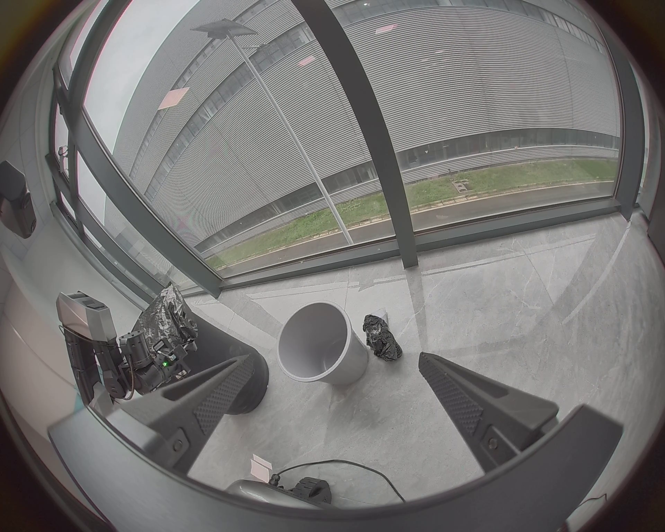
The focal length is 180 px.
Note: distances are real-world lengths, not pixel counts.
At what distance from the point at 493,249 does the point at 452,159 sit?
39.3 centimetres

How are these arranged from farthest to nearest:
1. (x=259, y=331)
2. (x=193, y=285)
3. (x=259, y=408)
1. (x=193, y=285)
2. (x=259, y=331)
3. (x=259, y=408)

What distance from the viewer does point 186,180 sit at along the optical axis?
2.338 ft

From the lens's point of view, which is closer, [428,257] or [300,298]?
[428,257]

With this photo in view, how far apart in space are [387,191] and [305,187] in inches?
13.90

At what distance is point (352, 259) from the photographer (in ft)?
2.841

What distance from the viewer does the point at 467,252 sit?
636 mm

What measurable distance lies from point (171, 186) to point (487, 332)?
154.7 cm

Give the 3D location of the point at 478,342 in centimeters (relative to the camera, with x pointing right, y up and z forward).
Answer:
(44.9, -22.9, 43.0)

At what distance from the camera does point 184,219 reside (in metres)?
0.930

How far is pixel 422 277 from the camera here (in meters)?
0.673

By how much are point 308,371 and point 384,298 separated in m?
0.393

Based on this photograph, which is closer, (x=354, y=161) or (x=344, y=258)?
(x=354, y=161)

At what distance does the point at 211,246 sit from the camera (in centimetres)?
110.3

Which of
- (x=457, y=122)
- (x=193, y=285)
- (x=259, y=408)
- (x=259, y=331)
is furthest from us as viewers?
(x=193, y=285)

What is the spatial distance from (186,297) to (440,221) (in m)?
2.521

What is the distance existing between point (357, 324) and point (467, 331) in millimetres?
389

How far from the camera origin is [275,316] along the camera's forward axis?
2.985ft

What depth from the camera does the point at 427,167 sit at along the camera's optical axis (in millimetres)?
562

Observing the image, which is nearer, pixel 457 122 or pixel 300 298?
pixel 457 122

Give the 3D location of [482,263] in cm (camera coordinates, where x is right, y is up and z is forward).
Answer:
(59.0, 1.6, 57.3)

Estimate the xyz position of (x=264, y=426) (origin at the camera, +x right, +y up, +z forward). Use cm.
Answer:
(-26.1, -62.6, 53.9)

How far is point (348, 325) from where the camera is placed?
0.426 meters
